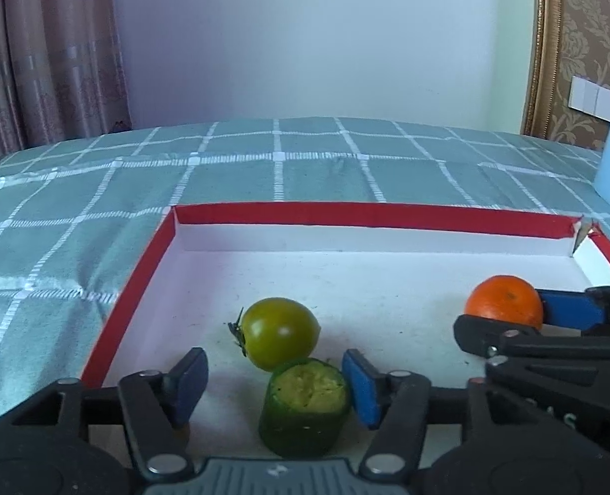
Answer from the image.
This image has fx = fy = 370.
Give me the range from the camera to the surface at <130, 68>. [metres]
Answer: 1.039m
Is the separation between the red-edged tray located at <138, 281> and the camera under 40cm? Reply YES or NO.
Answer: YES
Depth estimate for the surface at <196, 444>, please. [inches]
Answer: 5.3in
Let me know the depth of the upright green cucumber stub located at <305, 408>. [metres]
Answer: 0.123m
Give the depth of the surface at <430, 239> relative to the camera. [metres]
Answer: 0.249m
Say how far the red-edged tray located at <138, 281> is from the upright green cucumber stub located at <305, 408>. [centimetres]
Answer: 11.4cm
